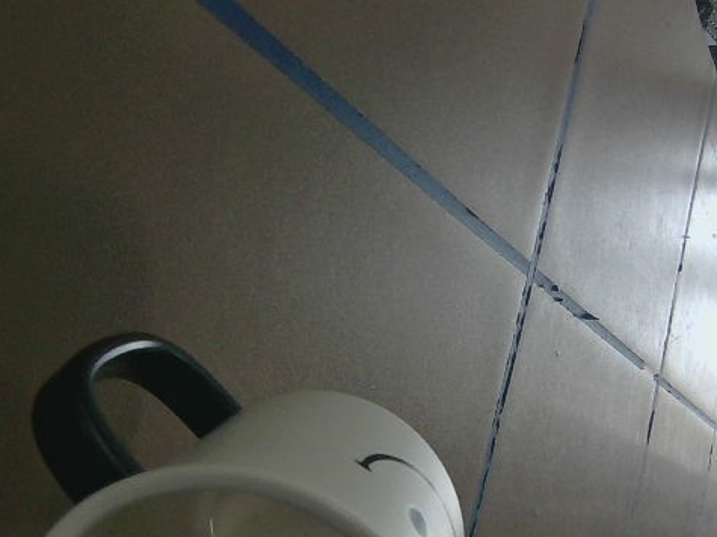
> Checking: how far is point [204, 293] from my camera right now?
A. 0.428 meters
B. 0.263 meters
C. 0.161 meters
B. 0.263 meters
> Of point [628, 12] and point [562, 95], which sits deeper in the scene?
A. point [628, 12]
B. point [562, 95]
A. point [628, 12]
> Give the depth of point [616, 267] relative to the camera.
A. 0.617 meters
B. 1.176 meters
A. 0.617 meters
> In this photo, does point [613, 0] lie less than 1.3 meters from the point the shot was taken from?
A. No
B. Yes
B. Yes
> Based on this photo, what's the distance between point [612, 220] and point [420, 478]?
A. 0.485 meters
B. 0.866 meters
A. 0.485 meters
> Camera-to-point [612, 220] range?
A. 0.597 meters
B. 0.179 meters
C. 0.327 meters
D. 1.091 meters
A. 0.597 meters
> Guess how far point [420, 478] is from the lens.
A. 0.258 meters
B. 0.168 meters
B. 0.168 meters
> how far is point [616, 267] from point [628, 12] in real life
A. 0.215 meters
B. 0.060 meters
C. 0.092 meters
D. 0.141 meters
A. 0.215 meters
